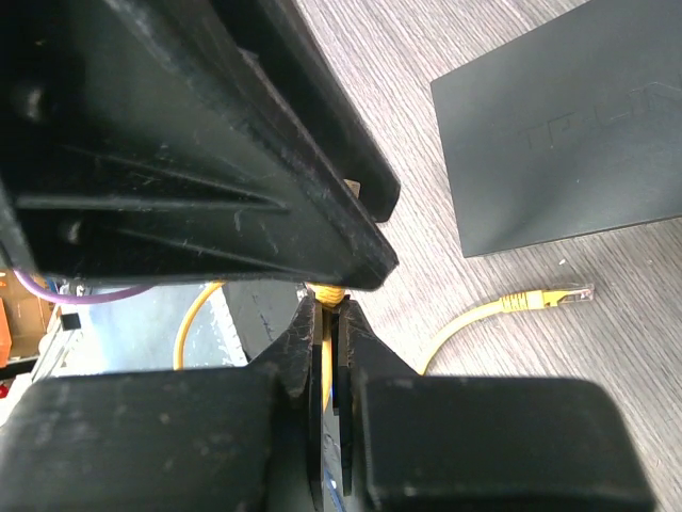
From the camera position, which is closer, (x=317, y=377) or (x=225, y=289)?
(x=317, y=377)

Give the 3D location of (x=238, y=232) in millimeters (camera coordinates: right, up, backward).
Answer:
(-24, 5, -95)

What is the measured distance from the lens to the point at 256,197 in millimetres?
86

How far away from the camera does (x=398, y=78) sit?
271mm

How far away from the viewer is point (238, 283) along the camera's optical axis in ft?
1.28

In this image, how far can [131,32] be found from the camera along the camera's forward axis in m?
0.06

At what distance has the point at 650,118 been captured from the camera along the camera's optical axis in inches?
6.49

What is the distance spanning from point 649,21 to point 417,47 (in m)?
0.13

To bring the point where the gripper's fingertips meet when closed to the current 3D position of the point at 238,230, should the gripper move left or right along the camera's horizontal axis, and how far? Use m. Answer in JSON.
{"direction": "left", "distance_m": 0.021}

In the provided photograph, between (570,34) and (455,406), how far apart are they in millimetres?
207

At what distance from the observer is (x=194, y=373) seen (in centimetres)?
3.5

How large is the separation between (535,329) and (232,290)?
27.1cm

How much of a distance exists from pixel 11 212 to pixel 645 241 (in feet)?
0.75

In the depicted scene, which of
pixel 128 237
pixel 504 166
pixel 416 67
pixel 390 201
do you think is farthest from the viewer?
pixel 416 67

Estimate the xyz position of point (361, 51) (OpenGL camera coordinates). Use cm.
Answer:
(1.3, 14.2, -28.9)

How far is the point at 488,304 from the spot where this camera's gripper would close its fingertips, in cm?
12.1

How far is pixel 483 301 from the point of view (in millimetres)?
239

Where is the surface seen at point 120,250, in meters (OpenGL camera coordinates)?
(-0.050, 0.001, -0.094)

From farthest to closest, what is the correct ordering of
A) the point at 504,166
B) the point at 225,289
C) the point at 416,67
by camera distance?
the point at 225,289 > the point at 416,67 > the point at 504,166

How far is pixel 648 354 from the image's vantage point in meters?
0.19

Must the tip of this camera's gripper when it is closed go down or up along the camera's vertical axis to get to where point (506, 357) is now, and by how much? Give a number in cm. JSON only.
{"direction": "down", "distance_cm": 3.9}

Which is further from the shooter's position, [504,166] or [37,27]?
[504,166]

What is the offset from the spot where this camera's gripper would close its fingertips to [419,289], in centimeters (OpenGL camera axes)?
(5.2, -0.4, -11.8)

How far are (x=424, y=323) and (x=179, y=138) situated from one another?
0.22 metres

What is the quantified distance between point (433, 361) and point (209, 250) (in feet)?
0.65

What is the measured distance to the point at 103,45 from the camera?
0.06 meters

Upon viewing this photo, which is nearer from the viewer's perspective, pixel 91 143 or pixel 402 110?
pixel 91 143
